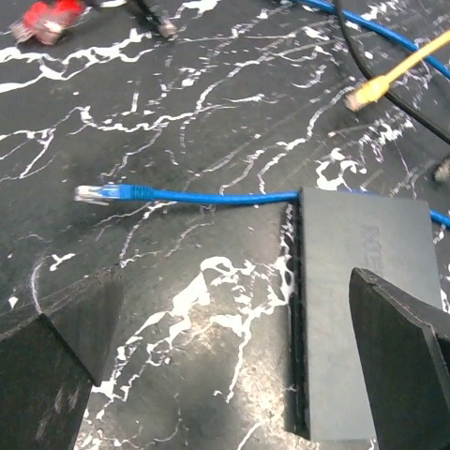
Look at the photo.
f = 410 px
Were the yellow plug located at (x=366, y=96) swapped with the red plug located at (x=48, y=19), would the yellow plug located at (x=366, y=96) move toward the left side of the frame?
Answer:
yes
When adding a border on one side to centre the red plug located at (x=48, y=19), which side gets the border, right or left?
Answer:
left
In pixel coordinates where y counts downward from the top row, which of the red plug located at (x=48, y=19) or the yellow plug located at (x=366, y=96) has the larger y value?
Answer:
the yellow plug
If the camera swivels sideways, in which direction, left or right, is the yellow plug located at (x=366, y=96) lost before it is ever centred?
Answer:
left
